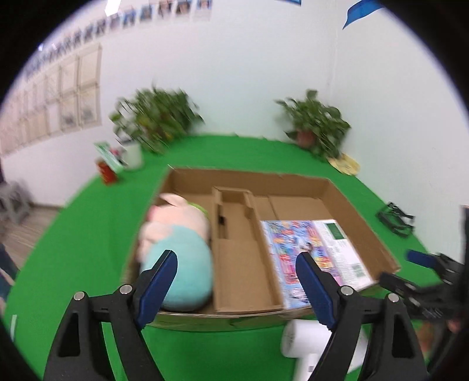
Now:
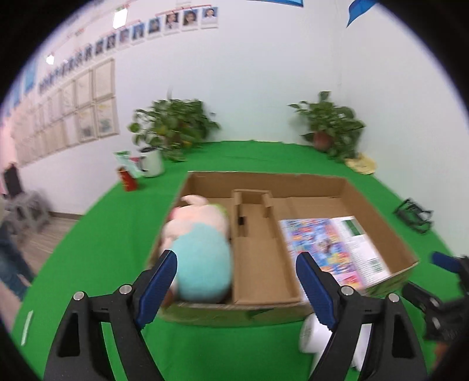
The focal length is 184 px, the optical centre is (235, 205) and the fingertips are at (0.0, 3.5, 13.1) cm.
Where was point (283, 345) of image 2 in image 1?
[266, 349]
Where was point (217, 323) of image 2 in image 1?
[199, 329]
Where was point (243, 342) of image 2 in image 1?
[226, 346]
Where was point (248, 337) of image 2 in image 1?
[231, 341]
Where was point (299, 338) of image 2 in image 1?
[281, 343]
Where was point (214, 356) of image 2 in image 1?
[198, 360]
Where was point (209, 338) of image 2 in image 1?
[192, 342]
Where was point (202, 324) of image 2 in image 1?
[184, 329]
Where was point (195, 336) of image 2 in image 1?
[178, 340]
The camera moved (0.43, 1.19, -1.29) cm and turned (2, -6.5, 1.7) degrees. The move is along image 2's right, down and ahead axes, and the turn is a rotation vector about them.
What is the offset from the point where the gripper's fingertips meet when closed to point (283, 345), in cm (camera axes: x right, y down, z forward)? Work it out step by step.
Match in image 1: (266, 349)
Lens distortion: too large to triangulate
Depth ≈ 19.9 cm
Right of the camera ≈ 7.0 cm
Down from the camera ≈ 20.0 cm
Offset = (right, down, depth) - fingertips = (7.0, 20.0, 19.9) - (0.0, 3.5, 13.1) = (7.0, 16.5, 6.8) cm
Between the fingers? no
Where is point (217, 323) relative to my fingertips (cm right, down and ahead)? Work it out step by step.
Match in image 1: (199, 329)
Lens distortion: too large to triangulate
Depth ≈ 22.0 cm
Right of the camera ≈ -2.5 cm
Down from the camera ≈ 16.8 cm
Offset = (right, down, depth) - fingertips = (-2.5, 16.8, 22.0) - (0.0, 3.5, 13.1) = (-2.5, 13.3, 8.9) cm
Between the fingers? no
